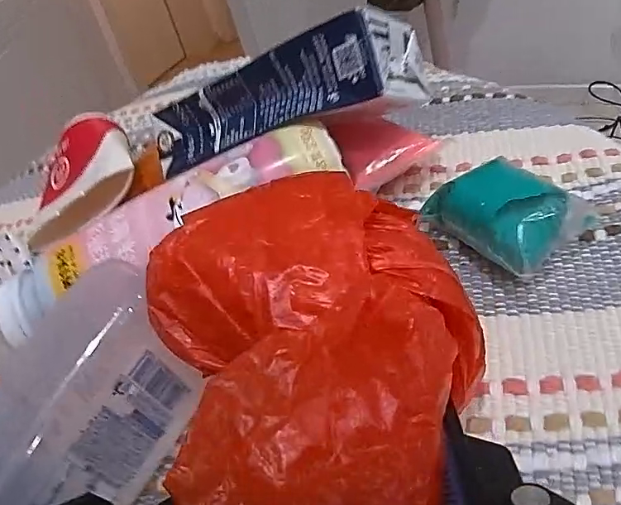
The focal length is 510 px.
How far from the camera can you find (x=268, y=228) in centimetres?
12.6

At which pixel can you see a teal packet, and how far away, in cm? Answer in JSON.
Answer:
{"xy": [503, 214], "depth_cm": 17.8}

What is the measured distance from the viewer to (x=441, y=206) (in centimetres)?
20.0

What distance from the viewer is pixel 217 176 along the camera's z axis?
197 mm

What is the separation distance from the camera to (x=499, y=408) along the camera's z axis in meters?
0.151

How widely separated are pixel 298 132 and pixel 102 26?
2.454 meters

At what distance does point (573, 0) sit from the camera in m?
1.336

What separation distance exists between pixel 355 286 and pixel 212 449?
50mm

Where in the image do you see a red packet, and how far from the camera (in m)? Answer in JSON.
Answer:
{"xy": [388, 156], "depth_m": 0.228}

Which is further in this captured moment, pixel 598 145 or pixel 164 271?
pixel 598 145

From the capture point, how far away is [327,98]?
7.68 inches

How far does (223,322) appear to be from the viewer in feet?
0.381

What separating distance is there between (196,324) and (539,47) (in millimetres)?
1726

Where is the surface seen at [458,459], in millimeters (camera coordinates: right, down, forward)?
(26, 37, 84)

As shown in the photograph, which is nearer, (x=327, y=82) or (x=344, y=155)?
(x=327, y=82)

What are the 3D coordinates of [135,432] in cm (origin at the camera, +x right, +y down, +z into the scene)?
(-5.5, 5.4, 14.5)

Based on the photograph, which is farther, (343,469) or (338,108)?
(338,108)

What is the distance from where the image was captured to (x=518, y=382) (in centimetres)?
15.6

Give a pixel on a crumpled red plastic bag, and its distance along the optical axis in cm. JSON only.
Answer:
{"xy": [313, 347], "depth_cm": 9.4}

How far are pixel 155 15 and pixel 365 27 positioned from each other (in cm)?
328.1
